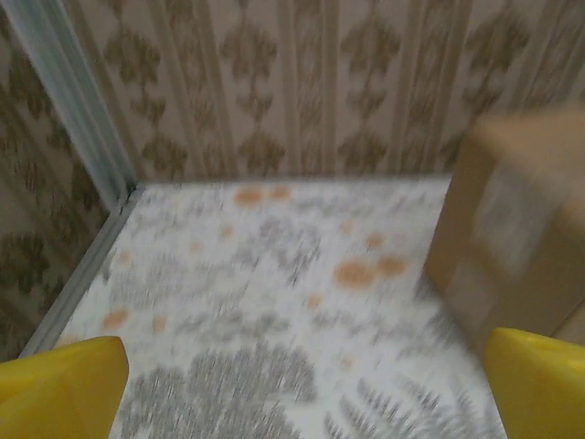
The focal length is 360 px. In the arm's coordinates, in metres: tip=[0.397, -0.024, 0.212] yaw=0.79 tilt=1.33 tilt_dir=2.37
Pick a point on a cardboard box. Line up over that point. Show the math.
Cardboard box: at (505, 264)
Where the gripper would land: below the image
Error right in the image: about 0.133 m
Error up in the image: about 0.113 m
Image right, in the arm's axes = (cos(yaw), sin(yaw)) = (cos(0.79), sin(0.79)) = (0.704, 0.710)
Image up, in the arm's axes = (-sin(yaw), cos(yaw)) = (-0.710, 0.704)
Move = error right * image right + error up * image up = 0.133 * (0.704, 0.710) + 0.113 * (-0.710, 0.704) = (0.013, 0.174) m
New position = tip + move = (0.397, -0.024) + (0.013, 0.174) = (0.410, 0.150) m
Length of the move = sqrt(0.013^2 + 0.174^2) = 0.174 m
Lined up already (within 0.02 m)? 0.174 >= 0.02, so no
